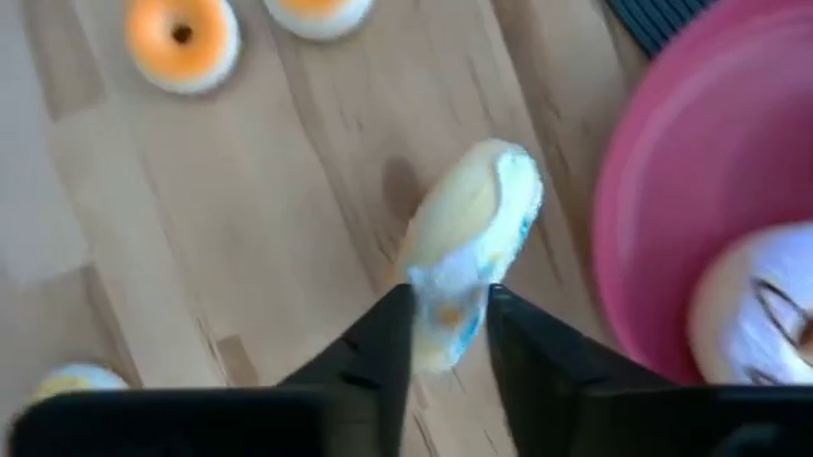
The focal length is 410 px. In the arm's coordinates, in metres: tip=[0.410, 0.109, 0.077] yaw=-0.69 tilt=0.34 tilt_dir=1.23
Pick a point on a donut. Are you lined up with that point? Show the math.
Donut: at (468, 248)
Spot straight below the gripper: (451, 300)
Error right in the image ~ 0.004 m
Error up in the image ~ 0.014 m
Image right, in the arm's axes = (cos(yaw), sin(yaw)) = (cos(-0.69), sin(-0.69)) = (0.771, -0.637)
Image up, in the arm's axes = (-sin(yaw), cos(yaw)) = (0.637, 0.771)
Move = error right * image right + error up * image up = 0.004 * (0.771, -0.637) + 0.014 * (0.637, 0.771) = (0.012, 0.008) m
Goal = tip + move = (0.410, 0.109) + (0.012, 0.008) = (0.422, 0.117) m
Distance to move = sqrt(0.012**2 + 0.008**2) = 0.014 m
Lined up (within 0.02 m)? 0.014 < 0.02, so yes
